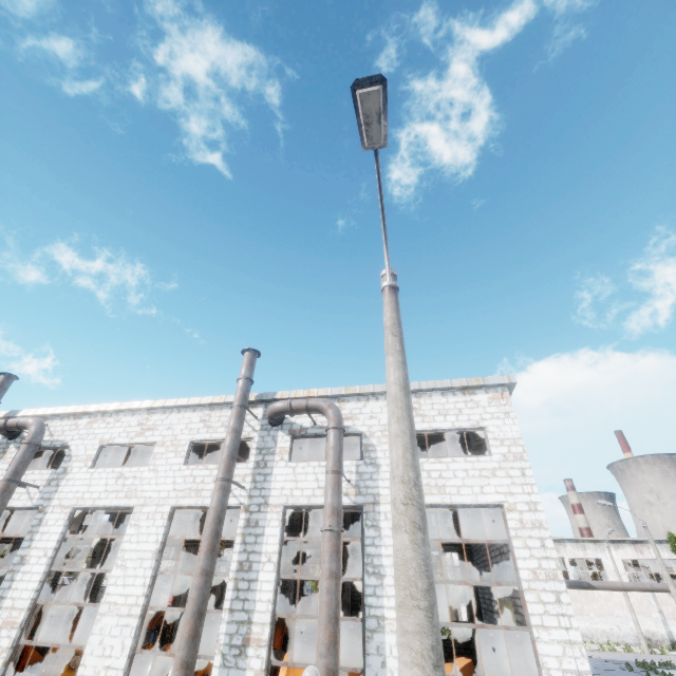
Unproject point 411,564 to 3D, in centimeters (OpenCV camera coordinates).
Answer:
(68, 211, 315)

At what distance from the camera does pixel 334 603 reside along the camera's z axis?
30.2ft

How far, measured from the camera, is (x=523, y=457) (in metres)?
11.4

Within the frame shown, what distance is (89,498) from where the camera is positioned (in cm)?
1379

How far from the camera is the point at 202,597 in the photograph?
9.94 meters

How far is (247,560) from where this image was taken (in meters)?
11.3

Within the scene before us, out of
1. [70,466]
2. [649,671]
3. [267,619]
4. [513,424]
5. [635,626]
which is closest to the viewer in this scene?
[267,619]

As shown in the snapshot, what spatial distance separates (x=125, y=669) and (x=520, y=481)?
44.6 feet

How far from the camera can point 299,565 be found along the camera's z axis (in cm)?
2673

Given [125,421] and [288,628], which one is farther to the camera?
[288,628]

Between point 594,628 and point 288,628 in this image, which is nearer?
point 288,628

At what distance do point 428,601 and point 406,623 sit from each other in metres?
0.26

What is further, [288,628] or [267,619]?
[288,628]

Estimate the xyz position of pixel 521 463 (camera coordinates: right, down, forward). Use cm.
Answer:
(614, 419, 1133)

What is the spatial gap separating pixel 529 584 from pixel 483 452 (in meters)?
7.83

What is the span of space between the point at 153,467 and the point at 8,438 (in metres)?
8.73

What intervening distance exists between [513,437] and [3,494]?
19636 millimetres

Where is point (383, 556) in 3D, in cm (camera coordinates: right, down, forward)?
(144, 684, 1060)

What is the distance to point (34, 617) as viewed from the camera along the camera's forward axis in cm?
1255

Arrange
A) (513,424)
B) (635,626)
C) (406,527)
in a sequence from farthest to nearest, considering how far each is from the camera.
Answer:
(635,626) → (513,424) → (406,527)

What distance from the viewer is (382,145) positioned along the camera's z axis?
16.1 feet

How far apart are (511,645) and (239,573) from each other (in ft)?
52.8

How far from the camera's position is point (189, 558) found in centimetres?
2778
